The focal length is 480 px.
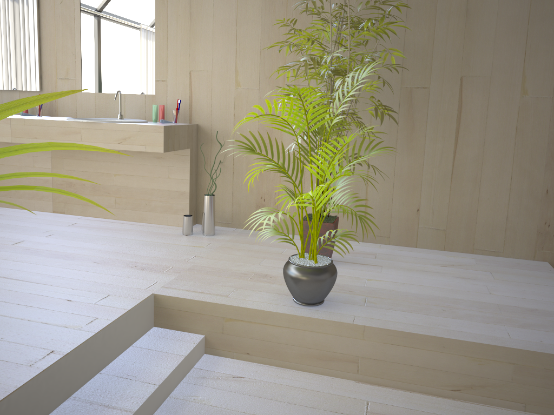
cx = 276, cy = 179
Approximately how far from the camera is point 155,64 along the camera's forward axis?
143 inches

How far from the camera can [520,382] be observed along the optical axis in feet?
6.33

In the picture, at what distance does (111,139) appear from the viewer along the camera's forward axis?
3.21 m

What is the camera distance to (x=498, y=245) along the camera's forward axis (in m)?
3.16

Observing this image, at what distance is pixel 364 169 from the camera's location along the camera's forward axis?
3.33 metres

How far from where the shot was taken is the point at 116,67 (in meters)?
3.73

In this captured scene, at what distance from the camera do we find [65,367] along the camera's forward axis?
5.68 feet

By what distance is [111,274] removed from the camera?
2.56m

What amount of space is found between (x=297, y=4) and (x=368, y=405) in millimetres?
2528

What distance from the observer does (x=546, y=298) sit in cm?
246

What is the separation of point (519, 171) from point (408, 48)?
3.50 ft

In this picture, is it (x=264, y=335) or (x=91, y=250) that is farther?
(x=91, y=250)

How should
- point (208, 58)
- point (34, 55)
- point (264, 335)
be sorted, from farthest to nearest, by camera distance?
point (34, 55), point (208, 58), point (264, 335)

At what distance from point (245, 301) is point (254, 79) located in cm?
175

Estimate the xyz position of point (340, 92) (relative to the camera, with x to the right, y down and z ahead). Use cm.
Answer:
(29, -39, 219)

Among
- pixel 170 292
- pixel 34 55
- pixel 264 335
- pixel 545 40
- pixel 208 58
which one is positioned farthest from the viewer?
pixel 34 55

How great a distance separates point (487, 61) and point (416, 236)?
1.23 metres

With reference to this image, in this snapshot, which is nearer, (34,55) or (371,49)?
(371,49)

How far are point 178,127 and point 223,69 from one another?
56 cm

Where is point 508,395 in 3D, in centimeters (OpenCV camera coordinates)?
(94, 88, 195)

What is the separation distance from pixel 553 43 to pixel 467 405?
86.6 inches

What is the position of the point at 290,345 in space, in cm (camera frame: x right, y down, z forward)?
(6, 76, 217)

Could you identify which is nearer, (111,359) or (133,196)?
(111,359)
